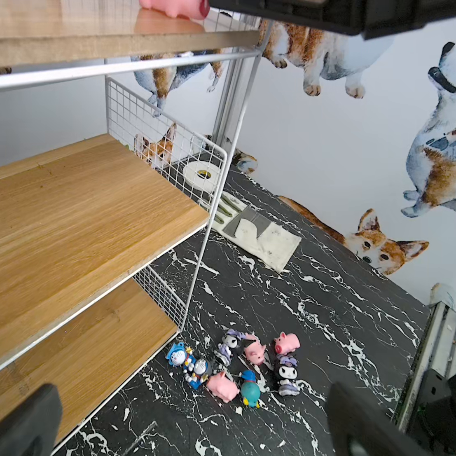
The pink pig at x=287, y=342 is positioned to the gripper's right.
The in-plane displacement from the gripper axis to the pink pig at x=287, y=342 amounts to 15.9 centimeters right and 27.3 centimeters down.
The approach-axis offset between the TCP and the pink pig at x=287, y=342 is 28.9 centimeters.
